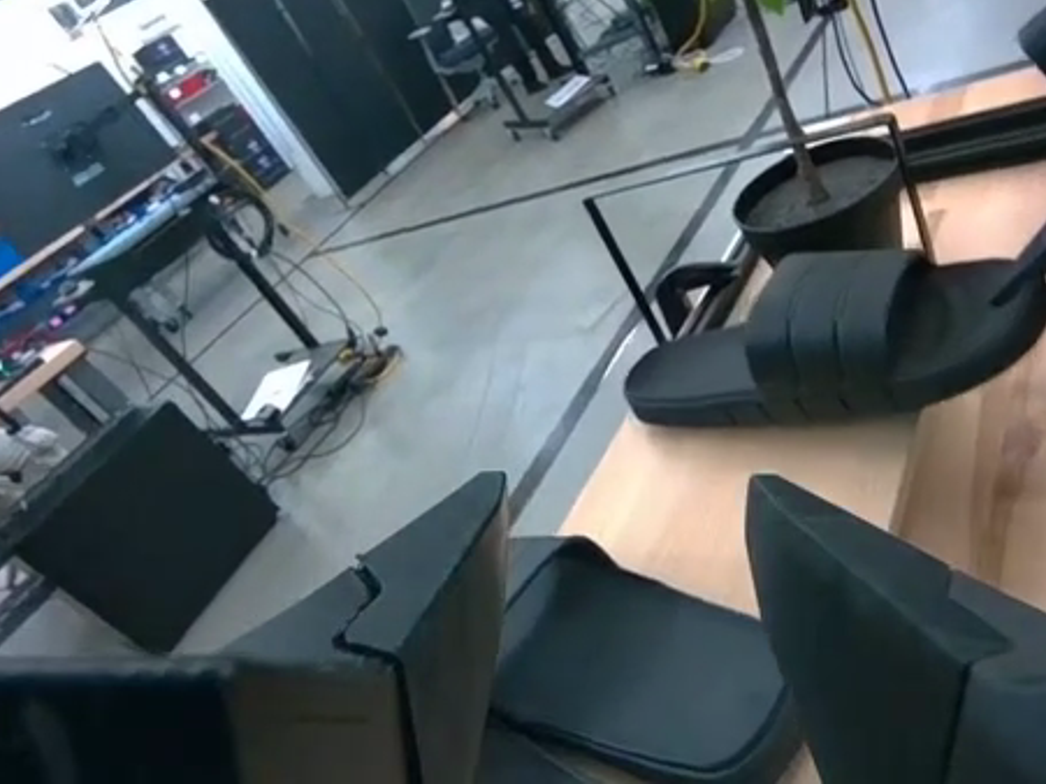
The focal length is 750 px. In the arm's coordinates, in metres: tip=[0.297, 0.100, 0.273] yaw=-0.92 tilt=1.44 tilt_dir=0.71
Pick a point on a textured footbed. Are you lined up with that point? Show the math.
Textured footbed: pixel (875, 335)
Going straight down, the gripper lands: below the picture
Gap right in the picture ≈ 0.088 m
Gap up in the picture ≈ 0.232 m
Picture right, in the arm's axes = (cos(yaw), sin(yaw)) = (cos(-0.92), sin(-0.92)) = (0.606, -0.796)
Picture up, in the arm's axes = (-sin(yaw), cos(yaw)) = (0.796, 0.606)
Move = gap right × picture right + gap up × picture up = 0.088 × (0.606, -0.796) + 0.232 × (0.796, 0.606) = (0.238, 0.071) m
Goal = tip + move = (0.297, 0.100) + (0.238, 0.071) = (0.535, 0.171) m
Distance to move = √(0.238² + 0.071²) = 0.248 m
Lined up (within 0.02 m)? 0.248 ≥ 0.02, so no
